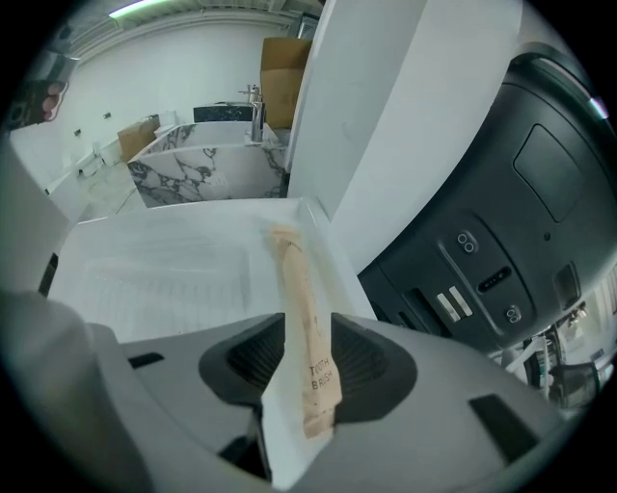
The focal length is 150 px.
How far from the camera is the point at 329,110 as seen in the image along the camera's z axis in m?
0.16

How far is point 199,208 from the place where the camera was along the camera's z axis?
173 millimetres

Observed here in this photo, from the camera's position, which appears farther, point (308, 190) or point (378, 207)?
point (308, 190)

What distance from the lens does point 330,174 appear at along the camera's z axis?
193 millimetres

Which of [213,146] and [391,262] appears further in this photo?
[391,262]

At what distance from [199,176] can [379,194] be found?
0.45 meters

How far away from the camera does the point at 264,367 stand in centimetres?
7.8

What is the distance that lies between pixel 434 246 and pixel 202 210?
1.579 feet

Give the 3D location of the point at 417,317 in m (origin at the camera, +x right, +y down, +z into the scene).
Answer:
(0.346, 0.230, 0.365)

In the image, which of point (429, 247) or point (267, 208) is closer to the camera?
point (267, 208)

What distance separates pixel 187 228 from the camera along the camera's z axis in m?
0.17

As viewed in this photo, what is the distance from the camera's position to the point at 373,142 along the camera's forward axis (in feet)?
0.40

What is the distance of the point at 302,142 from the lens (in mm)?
256

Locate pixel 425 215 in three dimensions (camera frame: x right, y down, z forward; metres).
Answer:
(0.293, -0.072, 0.301)

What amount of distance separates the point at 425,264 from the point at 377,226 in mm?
203

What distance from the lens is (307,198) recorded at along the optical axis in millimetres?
227

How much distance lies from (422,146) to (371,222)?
0.15 m

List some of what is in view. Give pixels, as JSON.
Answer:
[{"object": "paper toothbrush packet", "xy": [305, 317]}]
